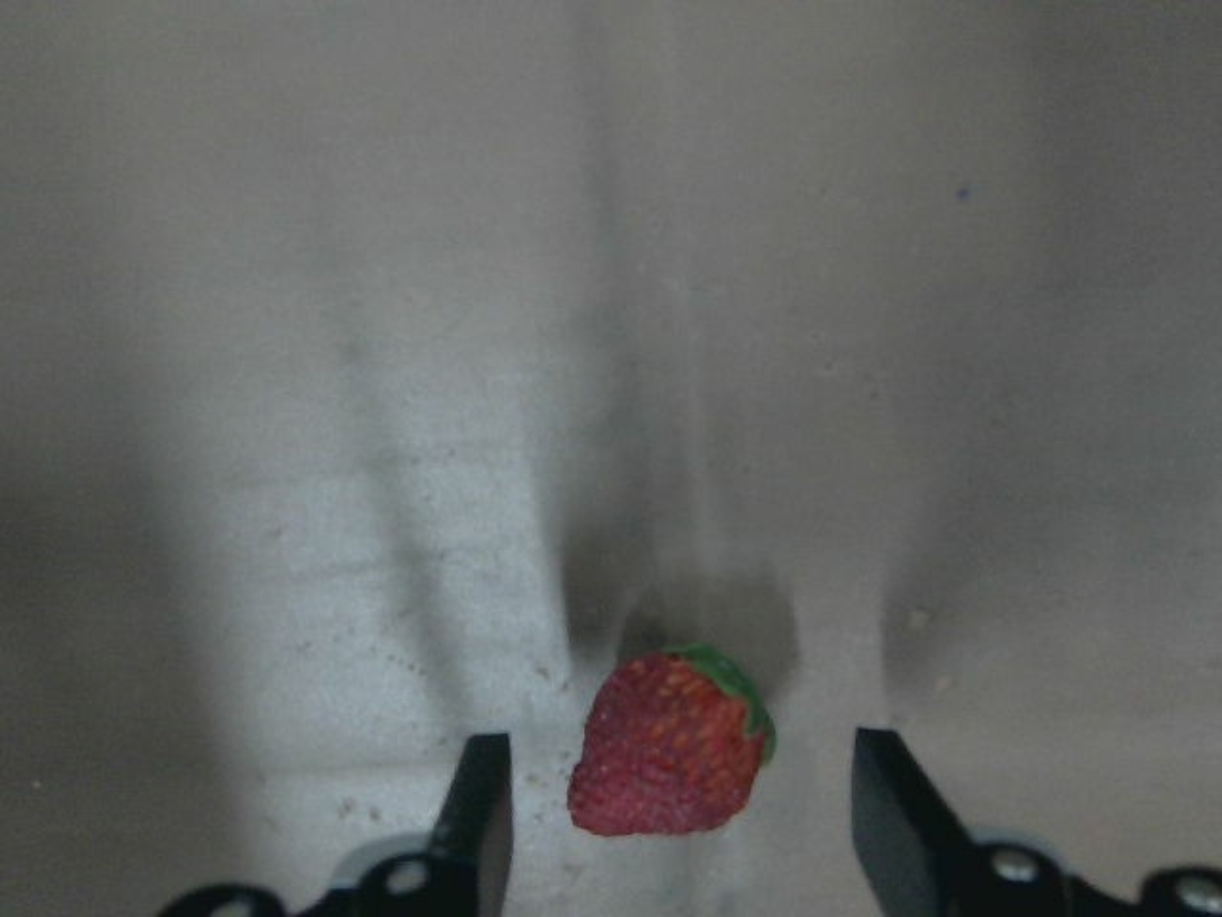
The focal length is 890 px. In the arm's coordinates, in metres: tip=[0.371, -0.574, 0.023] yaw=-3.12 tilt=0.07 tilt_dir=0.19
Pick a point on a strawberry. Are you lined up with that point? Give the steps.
Strawberry: at (680, 736)
Where the gripper would land: (681, 780)
Gap right in the image ~ 0.000 m
Gap up in the image ~ 0.009 m
Image right, in the arm's axes = (cos(yaw), sin(yaw)) = (cos(-3.12), sin(-3.12)) = (-1.000, -0.022)
Image up, in the arm's axes = (-sin(yaw), cos(yaw)) = (0.022, -1.000)
Move = gap right * image right + gap up * image up = 0.000 * (-1.000, -0.022) + 0.009 * (0.022, -1.000) = (0.000, -0.009) m
Target = tip + move = (0.371, -0.574) + (0.000, -0.009) = (0.371, -0.583) m
Length of the move = sqrt(0.000**2 + (-0.009)**2) = 0.009 m
Lined up (within 0.02 m)? 0.009 < 0.02, so yes
